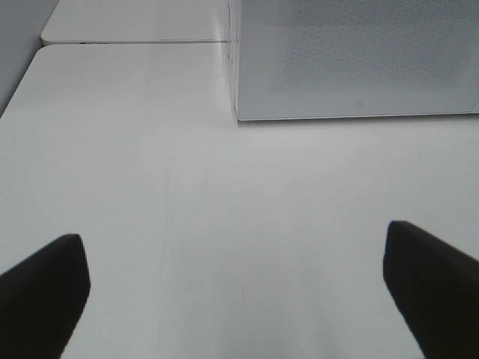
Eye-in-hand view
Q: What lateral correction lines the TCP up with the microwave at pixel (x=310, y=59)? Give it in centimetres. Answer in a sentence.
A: The arm's lateral step to align the jaws with the microwave at pixel (x=310, y=59) is 9.7 cm right.
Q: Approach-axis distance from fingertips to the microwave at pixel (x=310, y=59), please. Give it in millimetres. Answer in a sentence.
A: The approach-axis offset between the TCP and the microwave at pixel (x=310, y=59) is 382 mm.
